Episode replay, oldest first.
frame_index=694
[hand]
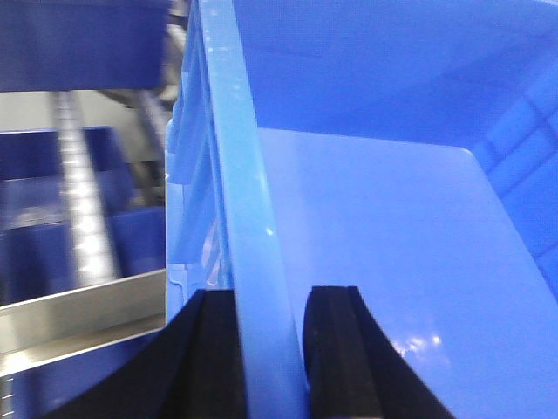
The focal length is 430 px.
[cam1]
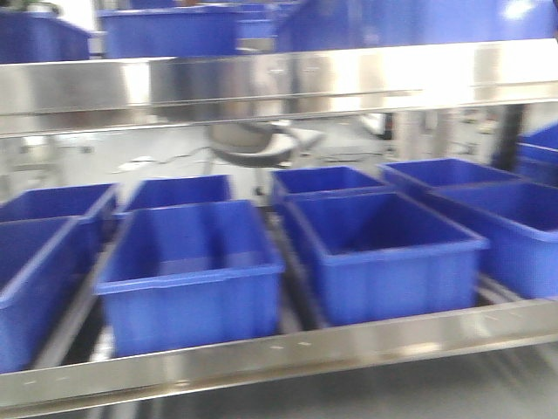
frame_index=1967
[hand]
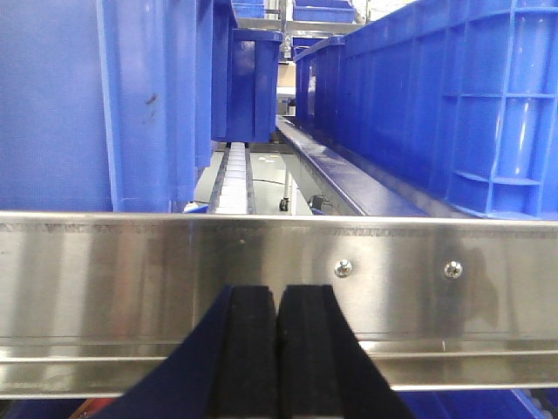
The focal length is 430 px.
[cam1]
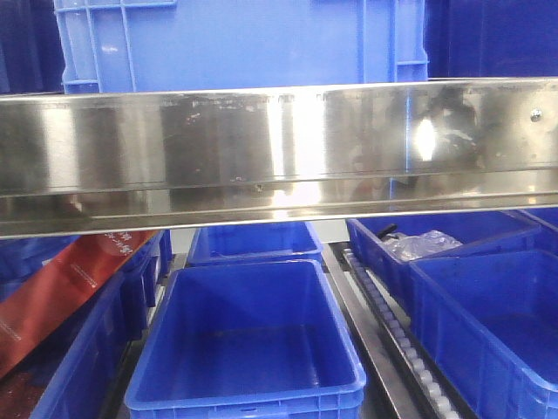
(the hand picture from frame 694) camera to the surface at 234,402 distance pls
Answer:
approx. 7.3 cm
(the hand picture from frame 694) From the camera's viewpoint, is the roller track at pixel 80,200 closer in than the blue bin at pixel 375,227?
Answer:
nope
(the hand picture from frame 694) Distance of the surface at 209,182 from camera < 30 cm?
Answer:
yep
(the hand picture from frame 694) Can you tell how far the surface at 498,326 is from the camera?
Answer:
approx. 33.4 cm
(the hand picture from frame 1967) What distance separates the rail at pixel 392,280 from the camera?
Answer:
approx. 22.6 cm
